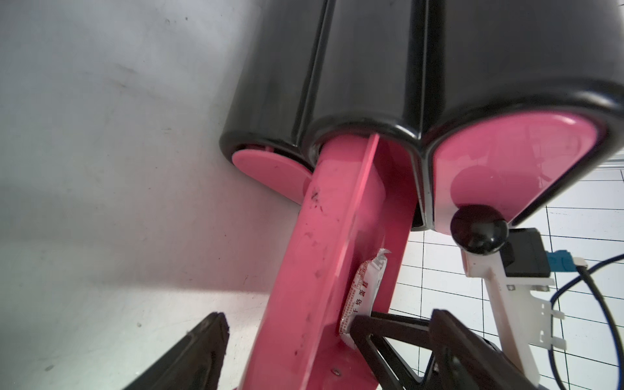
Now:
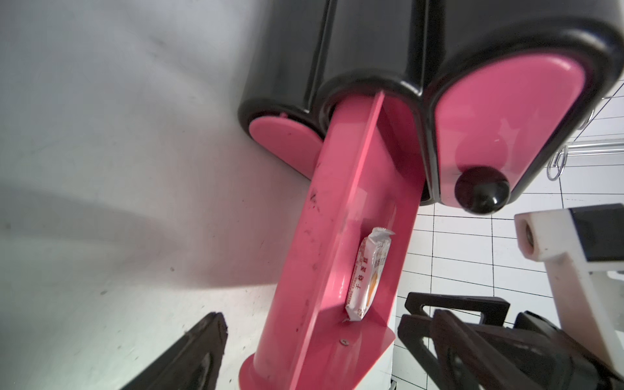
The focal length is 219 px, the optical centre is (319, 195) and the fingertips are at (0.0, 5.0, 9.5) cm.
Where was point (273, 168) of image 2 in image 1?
[259, 197]
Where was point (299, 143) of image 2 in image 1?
[286, 175]
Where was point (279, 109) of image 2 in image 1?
[265, 143]
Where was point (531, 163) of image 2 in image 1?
[531, 203]
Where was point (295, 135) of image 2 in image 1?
[282, 168]
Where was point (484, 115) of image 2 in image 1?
[485, 160]
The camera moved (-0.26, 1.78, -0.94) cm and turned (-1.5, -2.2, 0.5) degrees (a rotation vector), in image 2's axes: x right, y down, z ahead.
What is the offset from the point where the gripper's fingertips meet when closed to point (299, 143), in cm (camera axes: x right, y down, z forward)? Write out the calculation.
Match in image 1: (286, 175)
Lens distortion: small, but non-square pixels can throw off triangulation
Estimated depth ~ 14.8 cm
Right of the camera ~ -1.4 cm
Down from the camera ~ -3.3 cm
From the fingertips = (right, down, depth) - fingertips = (-1.4, -3.3, 14.8) - (0.0, 5.0, 9.5) = (-1.4, -8.3, 5.3) cm
Is that point where the fingertips would close? no
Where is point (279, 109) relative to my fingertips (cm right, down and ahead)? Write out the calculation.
Match in image 1: (265, 143)
Lens distortion: small
Corrected for the turn = (265, 143) rotated by (1.5, 2.2, -0.5) degrees = (273, 138)
Shift in y = 138 - 109 = 29 px
Pixels from centre = 138 - 195 = -57 px
Depth = (focal length * move down - pixels from centre * move ahead) / shift = (219 * 1.78 - (-57) * (-0.94)) / 29 = (389.82 - 53.58) / 29 = 336.24 / 29 = 11.6 cm
Right of the camera ~ -2.1 cm
Down from the camera ~ -4.3 cm
From the fingertips = (right, down, depth) - fingertips = (-2.1, -4.3, 11.6) - (0.0, 5.0, 9.5) = (-2.1, -9.3, 2.1) cm
Is that point where the fingertips would close? no
